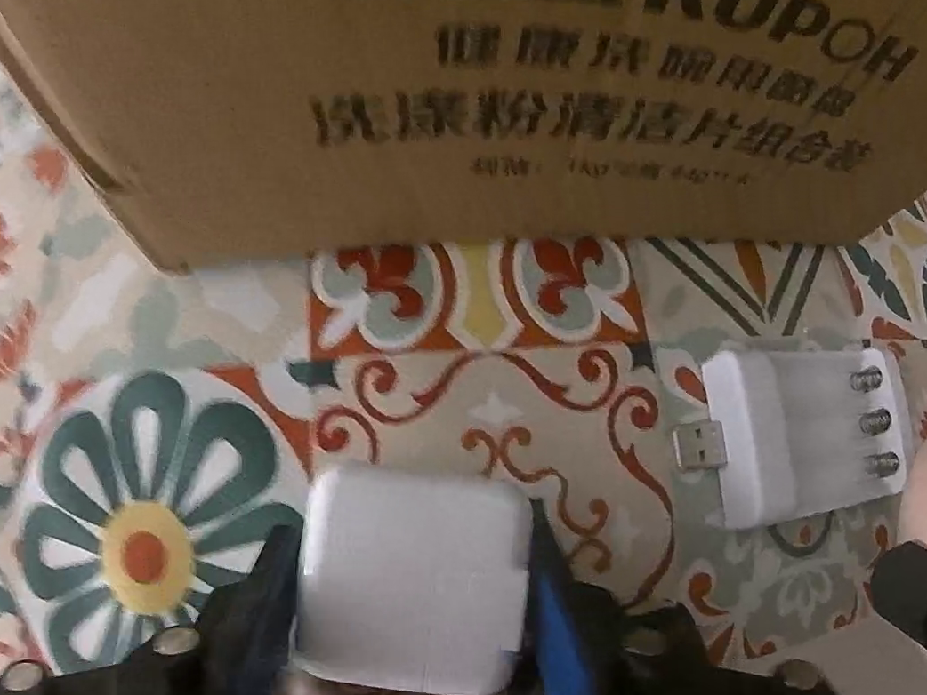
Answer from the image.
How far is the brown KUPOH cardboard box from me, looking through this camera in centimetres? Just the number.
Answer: 6.5
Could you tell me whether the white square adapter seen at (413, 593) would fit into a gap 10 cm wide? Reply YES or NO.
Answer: YES
